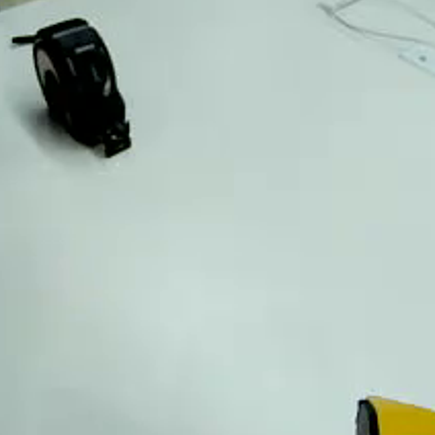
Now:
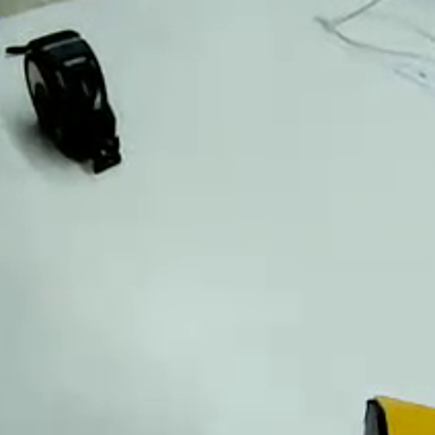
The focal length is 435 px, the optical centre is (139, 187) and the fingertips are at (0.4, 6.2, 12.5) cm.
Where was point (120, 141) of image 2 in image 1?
[130, 126]
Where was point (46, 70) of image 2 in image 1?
[56, 58]
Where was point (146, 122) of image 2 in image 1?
[154, 107]
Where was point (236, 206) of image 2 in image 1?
[245, 187]
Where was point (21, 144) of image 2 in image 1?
[31, 131]
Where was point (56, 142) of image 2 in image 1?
[67, 128]
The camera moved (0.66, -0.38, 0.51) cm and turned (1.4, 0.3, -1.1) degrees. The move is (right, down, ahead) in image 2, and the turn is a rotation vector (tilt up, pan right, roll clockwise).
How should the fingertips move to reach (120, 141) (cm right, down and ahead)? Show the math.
In image 1: (130, 126)
Lens distortion: small
Corrected for the turn = (130, 126) rotated by (-1.4, -0.3, 1.1) degrees = (129, 137)
Parallax in x = 129 − 120 = 9 px, too small to triangulate
Depth ≈ 34.7 cm
Right of the camera = (x − centre x) × depth ÷ focal length = (120 − 139) × 34.7 ÷ 435 = -1.5 cm
Down from the camera = (y − centre y) × depth ÷ focal length = (141 − 187) × 34.7 ÷ 435 = -3.7 cm
From the fingertips = (right, down, depth) − fingertips = (-1.5, -3.7, 34.7) − (0.4, 6.2, 12.5) = (-1.9, -9.9, 22.2) cm
Would the fingertips close on that exact spot? no
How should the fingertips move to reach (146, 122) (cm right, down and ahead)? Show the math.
In image 1: (154, 107)
Lens distortion: small
Corrected for the turn = (154, 107) rotated by (-1.4, -0.3, 1.1) degrees = (153, 118)
Parallax in x = 153 − 146 = 7 px, too small to triangulate
Depth ≈ 36.6 cm
Right of the camera = (x − centre x) × depth ÷ focal length = (146 − 139) × 36.6 ÷ 435 = 0.6 cm
Down from the camera = (y − centre y) × depth ÷ focal length = (122 − 187) × 36.6 ÷ 435 = -5.5 cm
From the fingertips = (right, down, depth) − fingertips = (0.6, -5.5, 36.6) − (0.4, 6.2, 12.5) = (0.2, -11.7, 24.1) cm
Would the fingertips close on that exact spot? no
